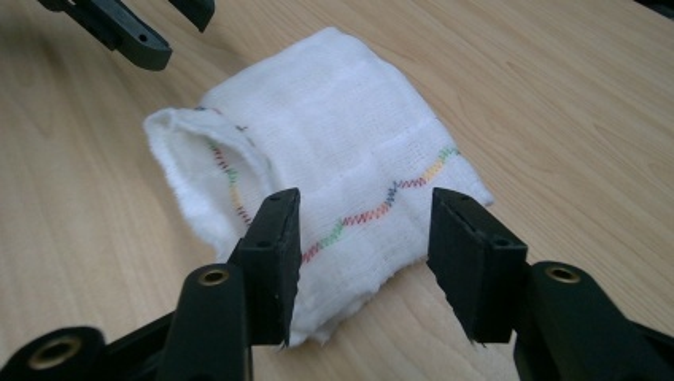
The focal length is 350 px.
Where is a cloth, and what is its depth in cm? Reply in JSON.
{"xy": [334, 134], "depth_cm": 17.3}
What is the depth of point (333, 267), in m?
0.15
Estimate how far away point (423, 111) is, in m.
0.17
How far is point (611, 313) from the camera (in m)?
0.06
